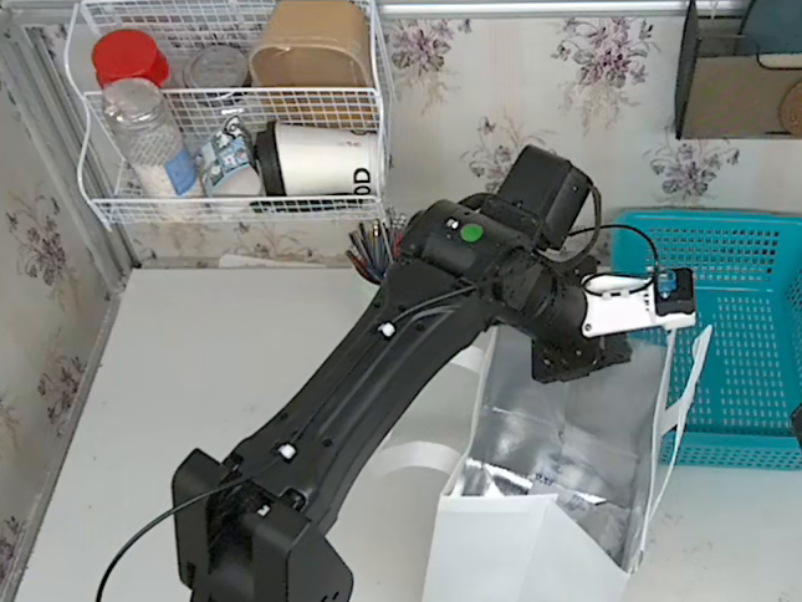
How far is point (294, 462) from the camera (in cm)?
52.6
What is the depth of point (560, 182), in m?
0.672
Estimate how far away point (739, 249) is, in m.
1.162
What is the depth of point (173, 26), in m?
0.969
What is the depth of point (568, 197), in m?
0.682
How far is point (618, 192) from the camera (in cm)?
119.9
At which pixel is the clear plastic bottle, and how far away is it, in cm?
(146, 142), 93.3 cm
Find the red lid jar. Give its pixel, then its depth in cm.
(121, 54), 94.0 cm
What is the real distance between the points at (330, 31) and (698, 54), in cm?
37.2
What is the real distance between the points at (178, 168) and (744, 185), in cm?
69.8
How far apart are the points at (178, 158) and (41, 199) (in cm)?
26.6
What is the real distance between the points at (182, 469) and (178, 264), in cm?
80.8
